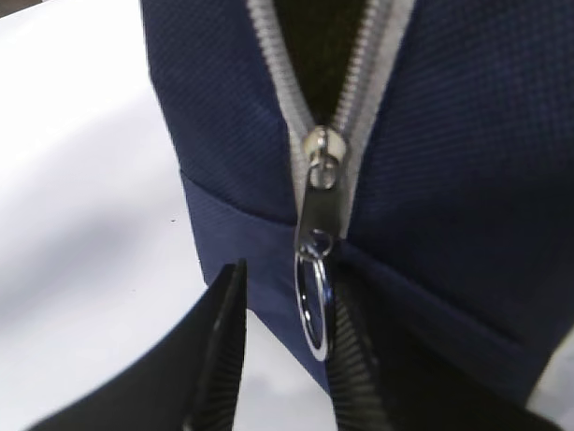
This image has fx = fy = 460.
**Of the two, the spot at 230,419 and the spot at 117,154, which is closest to the camera?**
The spot at 230,419.

**Guess how far the spot at 369,113 is from the lens. A rough figure will do.**
About 8 cm.

**I'm trying to tell which is farther from the camera, the spot at 59,53 or the spot at 452,212.**
The spot at 59,53.

**the spot at 321,253 or the spot at 538,167 nearer to camera**
The spot at 538,167.

